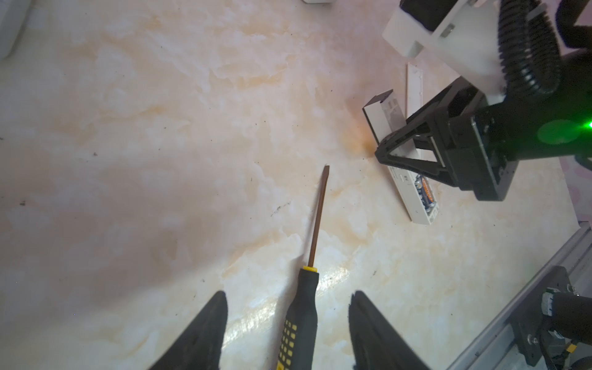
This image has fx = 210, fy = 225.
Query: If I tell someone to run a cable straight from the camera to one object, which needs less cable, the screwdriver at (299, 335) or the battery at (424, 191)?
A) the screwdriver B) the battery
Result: A) the screwdriver
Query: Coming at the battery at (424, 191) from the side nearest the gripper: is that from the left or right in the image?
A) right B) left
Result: B) left
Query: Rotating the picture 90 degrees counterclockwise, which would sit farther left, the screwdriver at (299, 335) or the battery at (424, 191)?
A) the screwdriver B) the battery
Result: B) the battery
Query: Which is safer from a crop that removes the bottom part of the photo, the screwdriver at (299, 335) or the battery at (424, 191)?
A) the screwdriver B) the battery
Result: B) the battery
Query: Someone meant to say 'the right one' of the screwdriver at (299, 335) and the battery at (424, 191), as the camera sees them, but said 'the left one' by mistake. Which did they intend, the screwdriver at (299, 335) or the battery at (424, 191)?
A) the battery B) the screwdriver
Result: A) the battery
